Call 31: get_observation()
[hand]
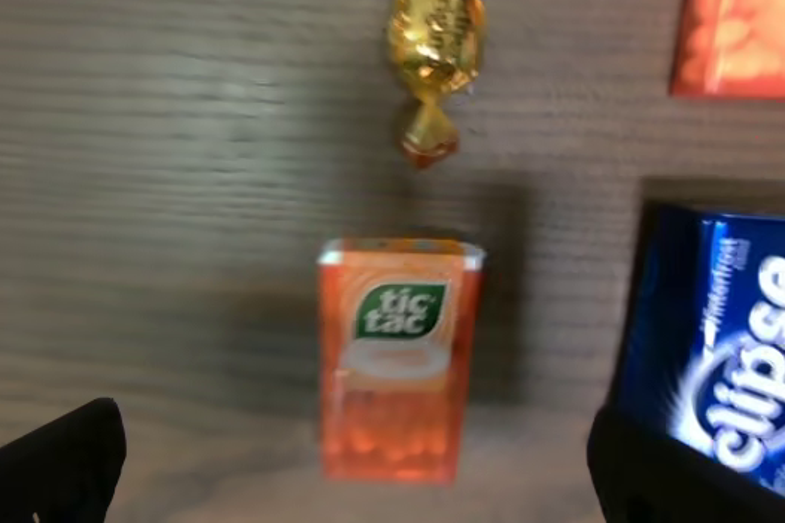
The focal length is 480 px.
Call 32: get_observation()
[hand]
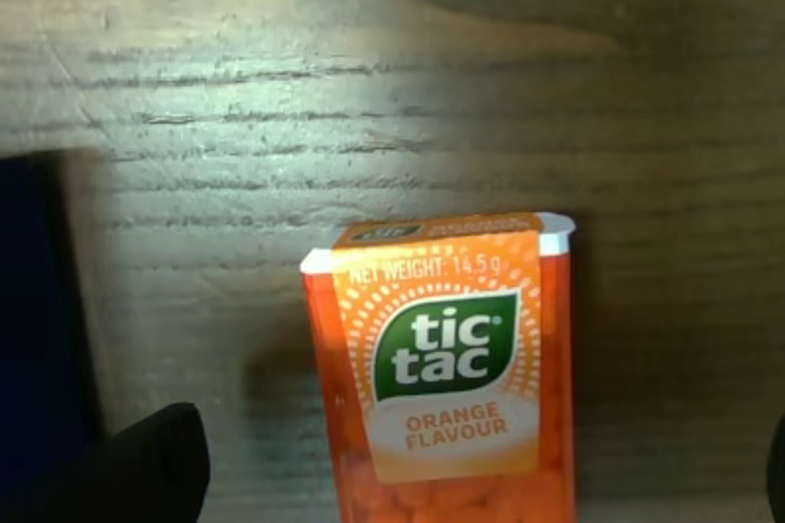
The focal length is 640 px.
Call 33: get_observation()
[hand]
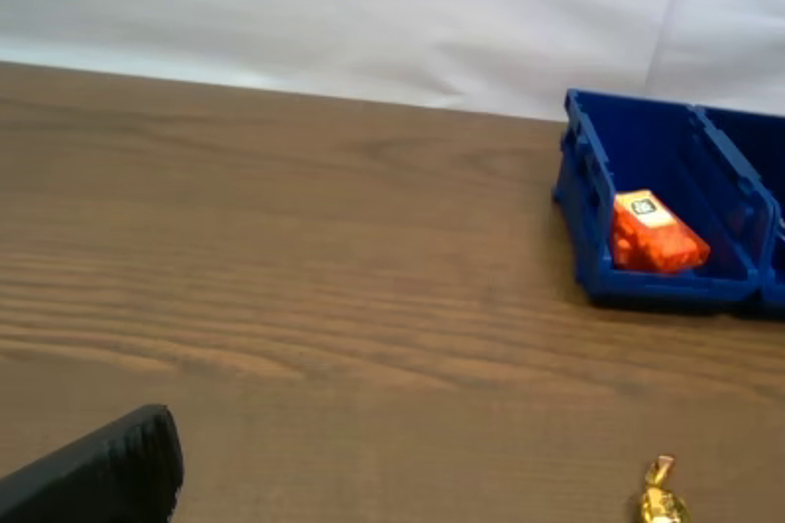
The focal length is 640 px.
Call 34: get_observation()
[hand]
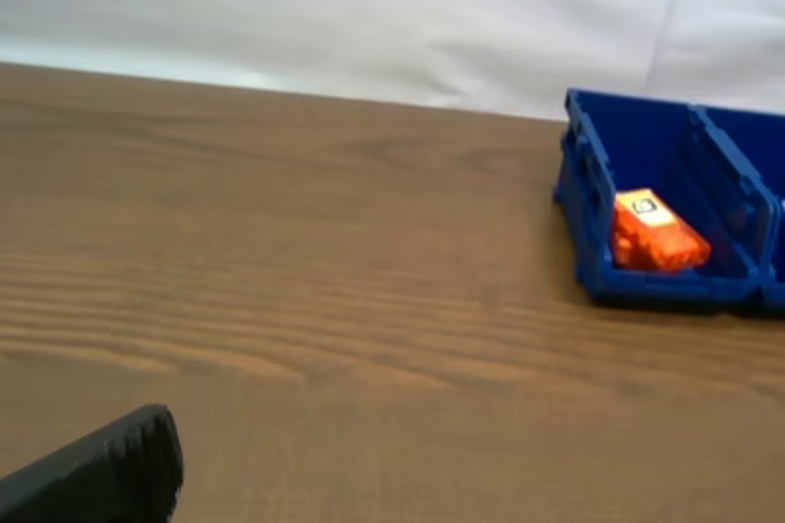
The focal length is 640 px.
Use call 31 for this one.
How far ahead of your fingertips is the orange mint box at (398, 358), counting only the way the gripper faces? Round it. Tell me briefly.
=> Around 2 cm forward.
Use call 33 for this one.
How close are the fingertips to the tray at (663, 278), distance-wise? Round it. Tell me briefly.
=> About 30 cm.
